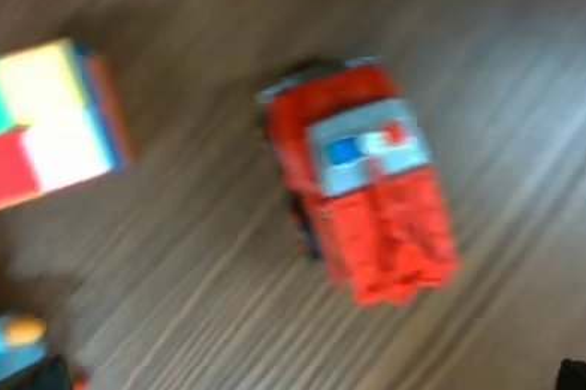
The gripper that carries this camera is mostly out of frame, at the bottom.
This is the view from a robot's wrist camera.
Distance from the claw tips to the red truck is estimated at 0.099 m.
